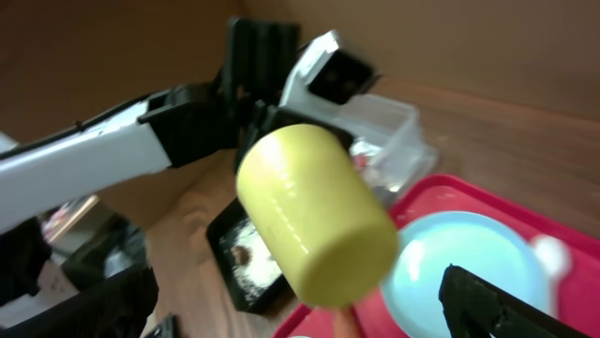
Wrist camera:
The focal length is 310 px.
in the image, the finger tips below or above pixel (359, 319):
Above.
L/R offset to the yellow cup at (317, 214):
1 cm right.
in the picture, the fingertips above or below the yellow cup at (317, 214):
Below.
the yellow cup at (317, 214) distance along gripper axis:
5 cm.
